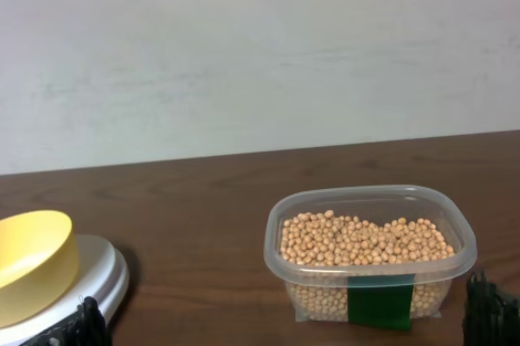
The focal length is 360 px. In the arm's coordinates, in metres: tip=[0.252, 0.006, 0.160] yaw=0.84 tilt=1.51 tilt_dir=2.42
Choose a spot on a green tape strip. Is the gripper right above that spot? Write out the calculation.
Green tape strip: at (378, 304)
Spot straight below the gripper: below the image
Gap right in the image ~ 0.066 m
Gap up in the image ~ 0.134 m
Image right, in the arm's axes = (cos(yaw), sin(yaw)) = (cos(0.84), sin(0.84)) = (0.667, 0.745)
Image up, in the arm's axes = (-sin(yaw), cos(yaw)) = (-0.745, 0.667)
Move = gap right * image right + gap up * image up = 0.066 * (0.667, 0.745) + 0.134 * (-0.745, 0.667) = (-0.056, 0.139) m
New position = tip + move = (0.252, 0.006) + (-0.056, 0.139) = (0.196, 0.145) m
Length of the move = sqrt((-0.056)**2 + 0.139**2) = 0.150 m
Lined up (within 0.02 m)? 0.150 >= 0.02, so no
